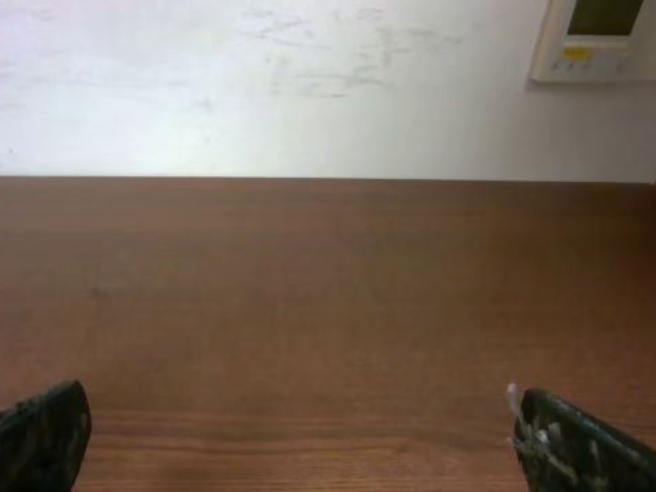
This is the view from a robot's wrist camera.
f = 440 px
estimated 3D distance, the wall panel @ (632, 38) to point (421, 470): 586 millimeters.
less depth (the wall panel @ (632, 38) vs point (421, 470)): Point (421, 470).
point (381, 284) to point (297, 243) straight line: 107 millimeters.
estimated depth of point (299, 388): 313 millimeters.
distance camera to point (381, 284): 424 millimeters.
